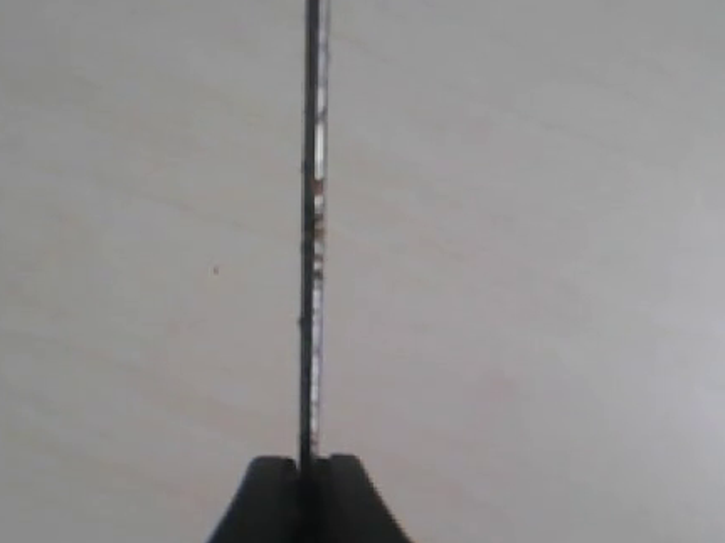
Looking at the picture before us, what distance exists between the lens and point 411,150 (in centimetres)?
23.2

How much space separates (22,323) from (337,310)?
0.294 ft

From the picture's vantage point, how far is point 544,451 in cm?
27.2

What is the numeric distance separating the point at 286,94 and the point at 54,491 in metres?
0.138

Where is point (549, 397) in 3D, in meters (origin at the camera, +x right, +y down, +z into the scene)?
(0.058, 0.040, 0.266)

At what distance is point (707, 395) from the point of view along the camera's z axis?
0.275 meters

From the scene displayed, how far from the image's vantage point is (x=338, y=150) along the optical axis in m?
0.228

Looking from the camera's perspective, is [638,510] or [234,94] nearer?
[234,94]

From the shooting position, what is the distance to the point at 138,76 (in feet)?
0.700

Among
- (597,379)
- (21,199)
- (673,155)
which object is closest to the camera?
(21,199)

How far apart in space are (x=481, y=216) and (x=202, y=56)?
90 millimetres

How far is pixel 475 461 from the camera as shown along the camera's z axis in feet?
0.881

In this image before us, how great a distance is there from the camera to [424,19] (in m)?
0.221

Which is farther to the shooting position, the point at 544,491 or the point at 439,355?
the point at 544,491

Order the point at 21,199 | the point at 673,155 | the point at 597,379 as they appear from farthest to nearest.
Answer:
the point at 597,379 → the point at 673,155 → the point at 21,199

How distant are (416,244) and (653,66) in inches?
3.15

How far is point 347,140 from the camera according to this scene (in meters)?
0.228

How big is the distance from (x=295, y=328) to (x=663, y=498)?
14.0 centimetres

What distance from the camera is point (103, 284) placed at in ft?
0.749

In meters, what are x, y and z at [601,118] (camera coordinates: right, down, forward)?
(0.066, -0.042, 0.239)

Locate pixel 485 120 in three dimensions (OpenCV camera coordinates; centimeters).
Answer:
(3.4, -4.2, 23.3)

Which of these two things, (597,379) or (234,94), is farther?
(597,379)

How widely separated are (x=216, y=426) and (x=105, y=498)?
0.042m
